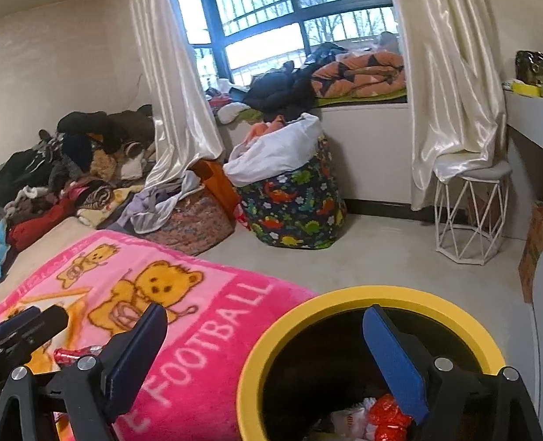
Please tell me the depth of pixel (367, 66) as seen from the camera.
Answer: 113.1 cm
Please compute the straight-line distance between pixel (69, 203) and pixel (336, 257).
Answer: 167.3 cm
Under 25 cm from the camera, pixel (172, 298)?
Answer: no
